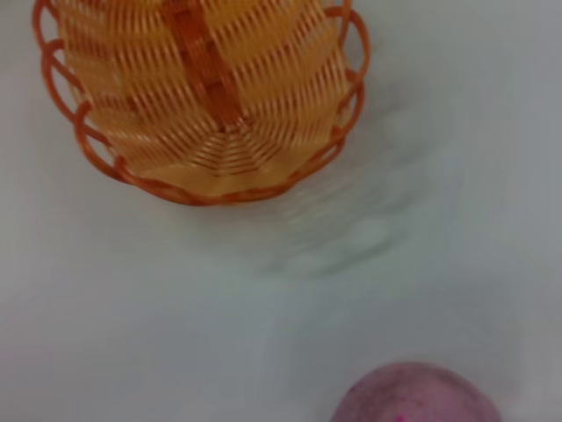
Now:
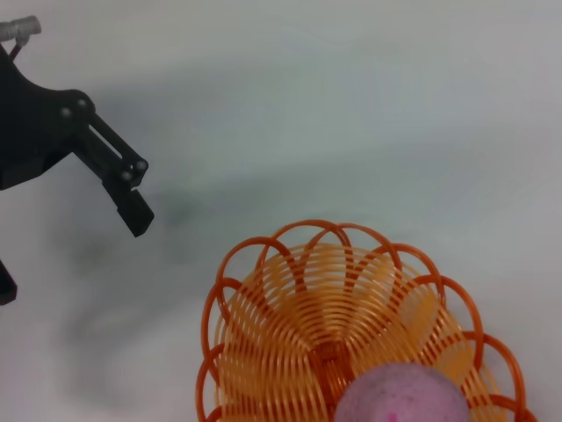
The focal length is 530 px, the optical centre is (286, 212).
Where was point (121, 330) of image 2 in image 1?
out of view
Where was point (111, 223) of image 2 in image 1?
out of view
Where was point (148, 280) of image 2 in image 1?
out of view
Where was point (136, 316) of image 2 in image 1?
out of view
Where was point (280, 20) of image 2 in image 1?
out of view
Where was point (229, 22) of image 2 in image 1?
out of view
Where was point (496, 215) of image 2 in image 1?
out of view
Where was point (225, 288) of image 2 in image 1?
out of view
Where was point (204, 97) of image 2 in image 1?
out of view
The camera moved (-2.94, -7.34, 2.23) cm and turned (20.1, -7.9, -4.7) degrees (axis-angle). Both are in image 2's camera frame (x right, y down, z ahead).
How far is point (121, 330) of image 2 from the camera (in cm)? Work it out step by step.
Match in image 1: out of view, so can't triangulate
Estimated depth ~ 28.4 cm
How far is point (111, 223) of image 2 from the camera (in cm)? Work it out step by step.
Match in image 1: out of view, so can't triangulate
Estimated depth ~ 33.2 cm
